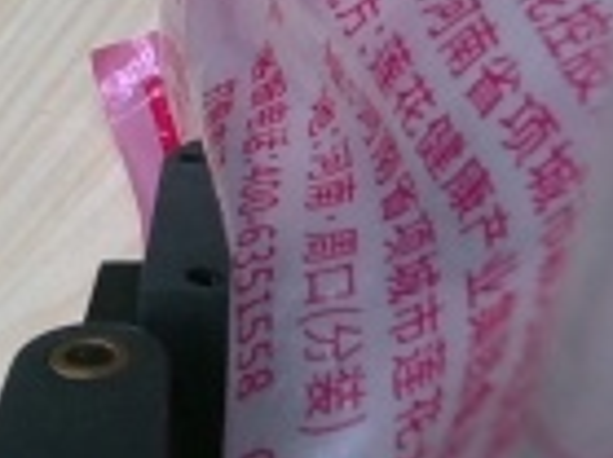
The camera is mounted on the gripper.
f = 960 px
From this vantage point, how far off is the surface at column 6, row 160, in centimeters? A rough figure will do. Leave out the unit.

19

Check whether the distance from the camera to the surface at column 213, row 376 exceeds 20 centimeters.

No.

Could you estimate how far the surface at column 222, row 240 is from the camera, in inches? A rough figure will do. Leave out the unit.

4

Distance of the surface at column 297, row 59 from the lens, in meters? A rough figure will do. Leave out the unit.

0.10

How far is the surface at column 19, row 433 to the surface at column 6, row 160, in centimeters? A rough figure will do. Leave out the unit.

13

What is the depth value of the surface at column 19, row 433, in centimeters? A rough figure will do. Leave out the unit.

7

